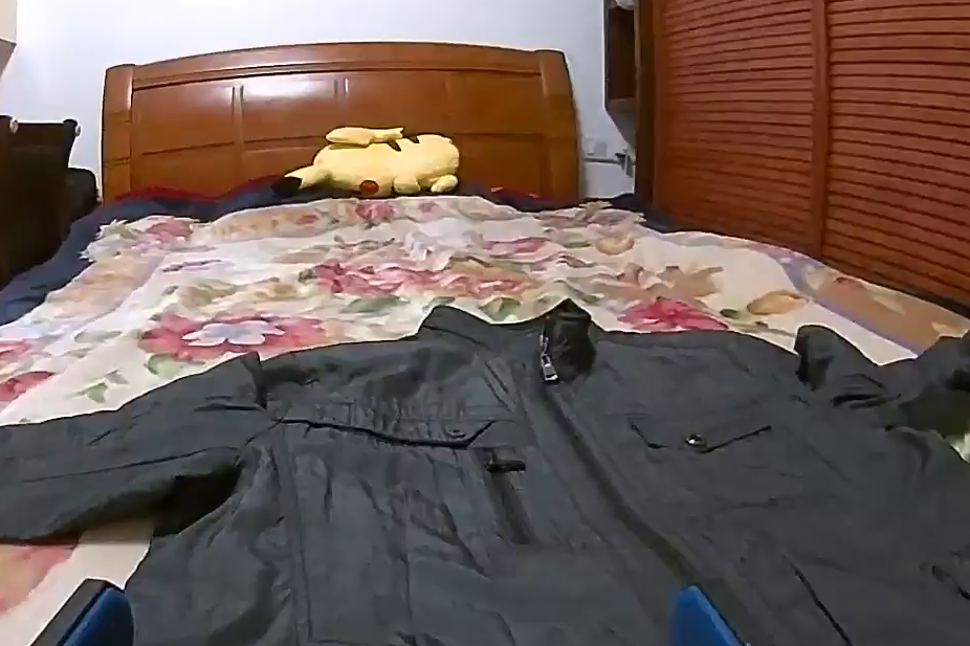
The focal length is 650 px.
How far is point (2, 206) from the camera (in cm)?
105.2
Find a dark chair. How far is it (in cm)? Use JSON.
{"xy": [19, 198], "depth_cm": 112.0}
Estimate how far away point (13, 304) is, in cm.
90.5
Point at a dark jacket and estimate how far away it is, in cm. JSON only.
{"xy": [469, 543], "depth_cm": 29.4}
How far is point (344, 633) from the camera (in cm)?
24.3
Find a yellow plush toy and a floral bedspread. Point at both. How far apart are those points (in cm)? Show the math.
Yellow plush toy: at (386, 161), depth ~ 156.4 cm
Floral bedspread: at (228, 292), depth ~ 86.6 cm
Difference in the image plane ~ 50.8 cm
Depth difference = 156.4 - 86.6 = 69.8 cm
Total distance = sqrt(difference in the image plane**2 + depth difference**2) = sqrt(50.8**2 + 69.8**2) = 86.3 cm
